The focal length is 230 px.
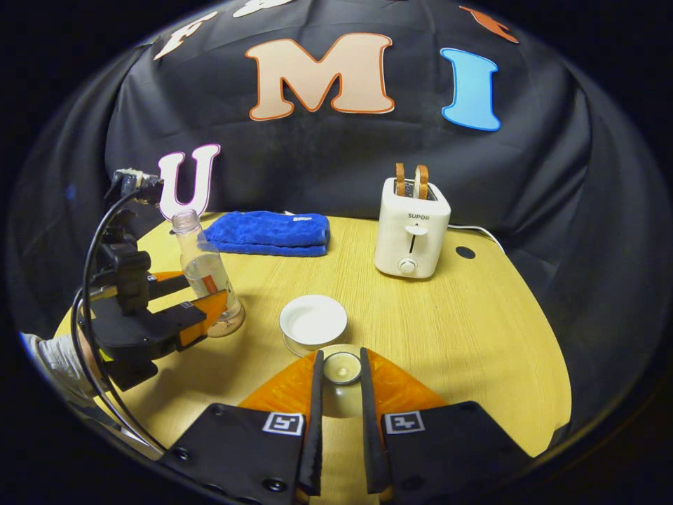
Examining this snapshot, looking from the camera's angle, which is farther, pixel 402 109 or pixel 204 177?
pixel 204 177

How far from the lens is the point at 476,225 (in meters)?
0.570

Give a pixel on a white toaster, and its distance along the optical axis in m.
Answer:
(410, 226), 0.364 m

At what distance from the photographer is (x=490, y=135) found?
40.5 centimetres

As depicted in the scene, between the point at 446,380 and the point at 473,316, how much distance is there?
0.152m

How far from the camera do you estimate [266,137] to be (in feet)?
1.812

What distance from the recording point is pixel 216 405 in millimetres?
61

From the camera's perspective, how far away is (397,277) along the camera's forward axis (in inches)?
17.38

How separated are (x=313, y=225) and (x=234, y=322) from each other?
324 millimetres

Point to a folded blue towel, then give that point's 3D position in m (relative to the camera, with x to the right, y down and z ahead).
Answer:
(268, 233), at (-0.174, -0.056, 0.551)

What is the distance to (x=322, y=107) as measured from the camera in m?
0.470

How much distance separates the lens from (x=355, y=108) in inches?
18.27

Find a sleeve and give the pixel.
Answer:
(57, 357)

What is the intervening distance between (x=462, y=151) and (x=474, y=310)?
0.447 meters

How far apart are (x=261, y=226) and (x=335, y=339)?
432 mm

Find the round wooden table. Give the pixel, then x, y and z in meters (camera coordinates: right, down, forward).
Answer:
[468, 329], at (0.218, 0.143, 0.305)

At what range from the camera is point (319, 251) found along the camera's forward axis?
1.649 ft

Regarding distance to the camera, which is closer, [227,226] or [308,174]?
[227,226]

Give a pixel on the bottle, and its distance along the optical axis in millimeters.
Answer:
(205, 274), 266 millimeters

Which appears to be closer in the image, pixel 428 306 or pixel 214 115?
pixel 428 306

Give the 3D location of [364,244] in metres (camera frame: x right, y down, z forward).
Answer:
(0.069, -0.023, 0.556)

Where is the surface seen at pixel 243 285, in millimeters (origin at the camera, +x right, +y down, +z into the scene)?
(-187, 75, 419)

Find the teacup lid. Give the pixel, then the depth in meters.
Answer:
(341, 366), 0.121 meters
